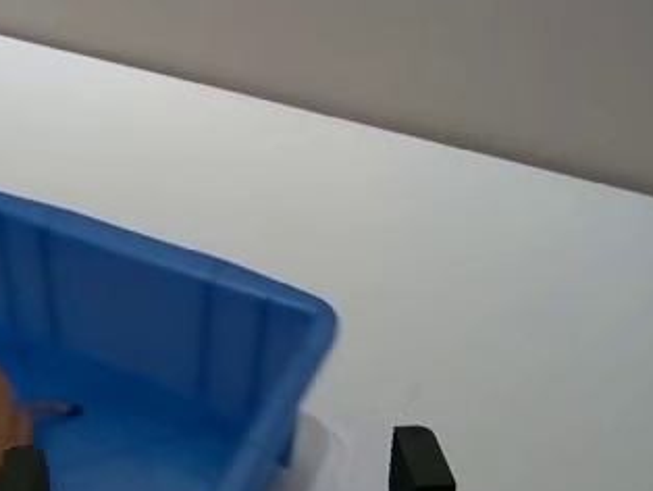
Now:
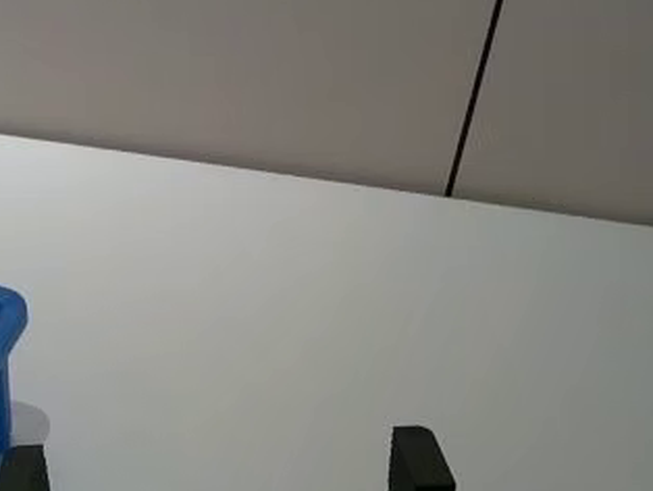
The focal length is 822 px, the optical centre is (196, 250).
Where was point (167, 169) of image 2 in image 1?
[456, 162]
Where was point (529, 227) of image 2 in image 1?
out of view
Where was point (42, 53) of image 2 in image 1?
[334, 21]
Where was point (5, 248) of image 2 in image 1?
[281, 232]
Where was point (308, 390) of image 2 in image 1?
[624, 449]
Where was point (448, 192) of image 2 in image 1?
out of view
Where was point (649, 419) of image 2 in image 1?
out of view
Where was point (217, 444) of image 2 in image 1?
out of view
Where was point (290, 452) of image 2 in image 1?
out of view
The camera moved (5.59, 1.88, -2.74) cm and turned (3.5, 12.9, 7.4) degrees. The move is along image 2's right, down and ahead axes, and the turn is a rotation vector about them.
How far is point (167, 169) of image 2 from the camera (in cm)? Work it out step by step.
In image 1: (456, 162)
Lens distortion: small
Corrected for the turn = (456, 162) rotated by (-3.5, -12.9, -7.4) degrees = (253, 196)
Shift in x = 253 - 167 = 86 px
Pixels from centre = 253 - 196 = 57 px
Depth = (focal length · move right - pixels from centre · move ahead) / shift = (822 · 5.59 - 57 · (-2.74)) / 86 = (4594.98 - (-156.18)) / 86 = 4751.16 / 86 = 55.2 cm
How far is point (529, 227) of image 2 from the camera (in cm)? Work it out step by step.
In image 1: out of view, so can't triangulate
Depth by eye ≈ 51.7 cm
